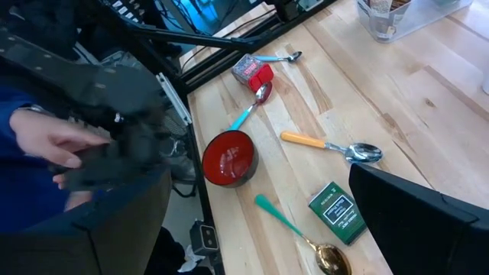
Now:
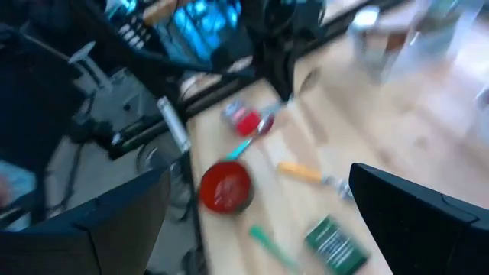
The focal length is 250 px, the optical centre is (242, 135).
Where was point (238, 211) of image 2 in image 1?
[242, 182]
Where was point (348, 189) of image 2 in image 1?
[352, 155]
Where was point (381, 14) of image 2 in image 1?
out of view
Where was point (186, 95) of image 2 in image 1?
[184, 70]
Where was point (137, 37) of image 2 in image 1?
[131, 12]
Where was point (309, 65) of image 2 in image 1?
[310, 31]
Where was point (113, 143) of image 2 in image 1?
[116, 121]
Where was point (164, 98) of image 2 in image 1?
[161, 75]
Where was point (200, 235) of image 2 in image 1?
[206, 207]
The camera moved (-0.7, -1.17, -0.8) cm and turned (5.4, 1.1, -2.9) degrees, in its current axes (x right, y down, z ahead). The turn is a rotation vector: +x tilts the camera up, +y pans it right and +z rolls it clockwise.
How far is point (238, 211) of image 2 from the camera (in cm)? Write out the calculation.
In image 1: (242, 182)
Lens distortion: small
Corrected for the turn = (242, 182) rotated by (-5.4, -1.1, 2.9) degrees = (234, 207)
Parallax in x = 234 − 238 = -4 px, too small to triangulate
Estimated depth ≈ 46.2 cm
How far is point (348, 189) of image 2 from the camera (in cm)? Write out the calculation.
In image 1: (352, 155)
Lens distortion: small
Corrected for the turn = (352, 155) rotated by (-5.4, -1.1, 2.9) degrees = (346, 184)
Parallax in y = 184 − 189 = -5 px, too small to triangulate
Estimated depth ≈ 43.5 cm
